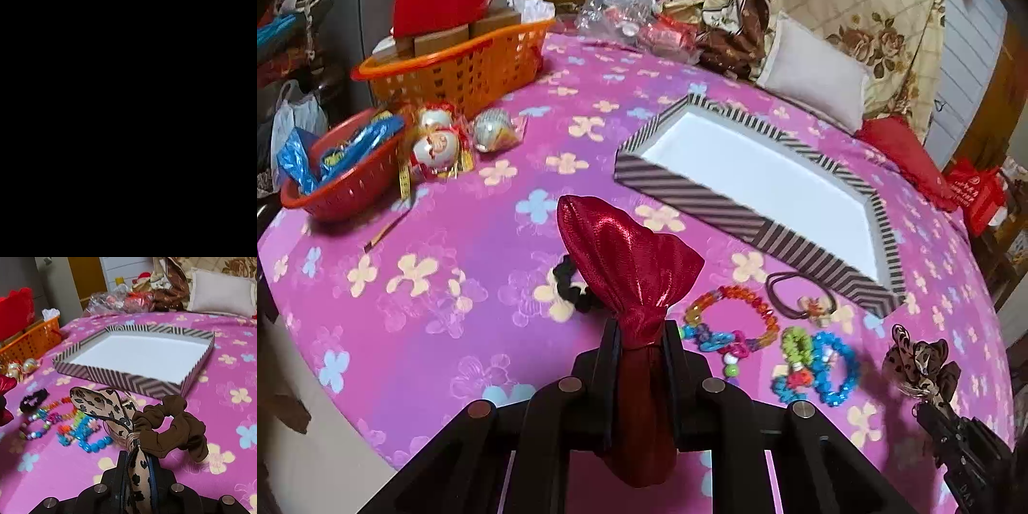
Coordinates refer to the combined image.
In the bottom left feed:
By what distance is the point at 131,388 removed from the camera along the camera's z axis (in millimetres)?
258

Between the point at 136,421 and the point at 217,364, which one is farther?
the point at 217,364

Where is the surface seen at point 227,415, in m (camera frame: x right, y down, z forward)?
(0.131, 0.035, 0.188)

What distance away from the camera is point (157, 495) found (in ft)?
0.209

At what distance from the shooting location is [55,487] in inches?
6.04

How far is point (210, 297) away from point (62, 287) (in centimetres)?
137.6

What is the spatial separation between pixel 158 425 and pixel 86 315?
45.63 inches

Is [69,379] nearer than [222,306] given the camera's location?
Yes

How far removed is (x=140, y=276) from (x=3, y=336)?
3.288ft

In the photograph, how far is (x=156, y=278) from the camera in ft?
3.053

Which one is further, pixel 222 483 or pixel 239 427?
pixel 239 427

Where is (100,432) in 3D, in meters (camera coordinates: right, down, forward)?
(-0.038, 0.061, 0.210)

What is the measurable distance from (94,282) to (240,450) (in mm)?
1558

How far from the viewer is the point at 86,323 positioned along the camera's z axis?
791 millimetres

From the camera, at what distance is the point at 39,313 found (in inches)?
48.41

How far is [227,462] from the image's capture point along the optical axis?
137 millimetres

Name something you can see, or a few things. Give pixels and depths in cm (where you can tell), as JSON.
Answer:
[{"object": "brown scrunchie", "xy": [170, 427]}, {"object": "leopard-print bow", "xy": [106, 406], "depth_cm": 13.8}]

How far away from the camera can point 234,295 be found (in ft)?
2.287
